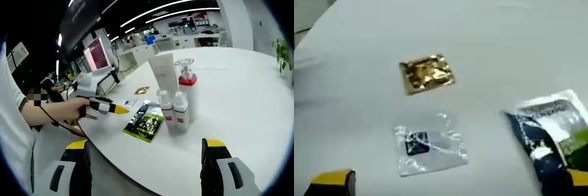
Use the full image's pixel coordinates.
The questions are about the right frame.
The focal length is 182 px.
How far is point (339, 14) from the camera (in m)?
0.39
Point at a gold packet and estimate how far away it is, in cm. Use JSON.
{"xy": [427, 73], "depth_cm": 23.7}
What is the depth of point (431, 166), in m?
0.15
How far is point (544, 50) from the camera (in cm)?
30.0
